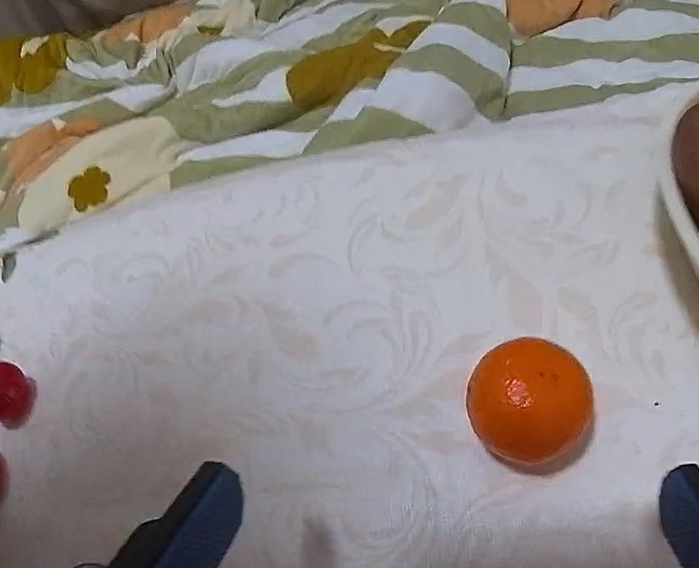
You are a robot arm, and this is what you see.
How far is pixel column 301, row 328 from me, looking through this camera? 19.7 centimetres
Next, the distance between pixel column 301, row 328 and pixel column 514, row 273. 8.5 centimetres
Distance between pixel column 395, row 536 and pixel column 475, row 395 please 5.2 centimetres
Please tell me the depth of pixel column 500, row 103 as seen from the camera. 54.5 centimetres
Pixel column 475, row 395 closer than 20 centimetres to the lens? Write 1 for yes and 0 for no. 1
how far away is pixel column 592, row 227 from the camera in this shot 19.0 centimetres
